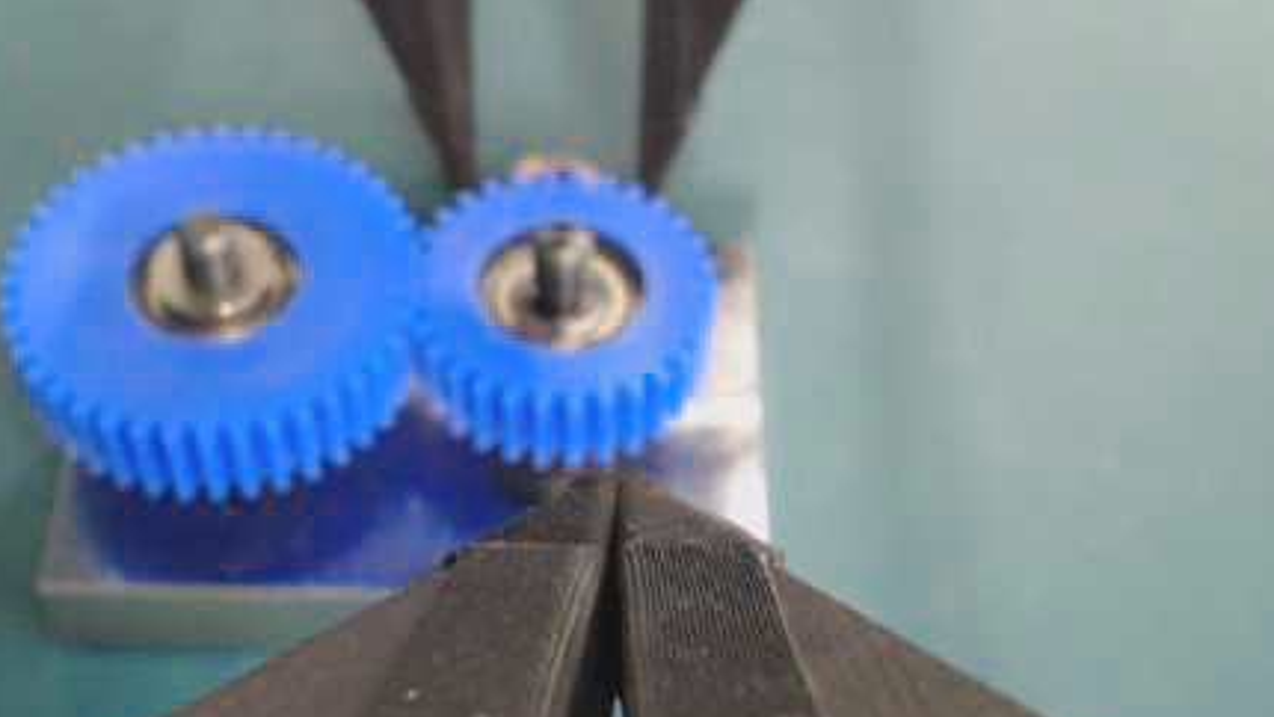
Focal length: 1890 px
width of the larger blue gear seen at x=182, y=416?
Answer: About 7.9 cm.
Please tell me the depth of the larger blue gear seen at x=182, y=416 as seen from the camera.
Answer: About 35.1 cm.
